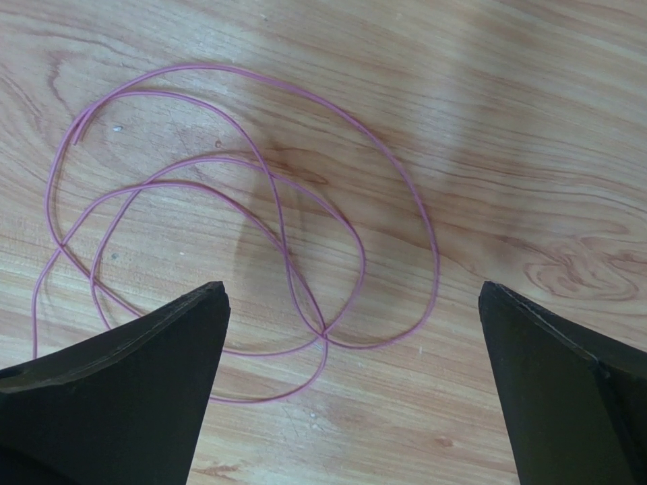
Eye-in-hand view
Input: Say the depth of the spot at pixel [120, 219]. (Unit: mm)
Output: Approximately 157 millimeters.
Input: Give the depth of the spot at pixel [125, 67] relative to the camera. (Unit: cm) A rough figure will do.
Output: I'd estimate 13 centimeters.
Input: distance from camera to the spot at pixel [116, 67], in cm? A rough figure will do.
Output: It's about 13 centimeters away.
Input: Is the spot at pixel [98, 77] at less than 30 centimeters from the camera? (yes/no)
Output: yes
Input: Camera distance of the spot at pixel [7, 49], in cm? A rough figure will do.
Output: The spot at pixel [7, 49] sits about 13 centimeters away.
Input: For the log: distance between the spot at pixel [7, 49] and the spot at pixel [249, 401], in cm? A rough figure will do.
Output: Looks like 15 centimeters.
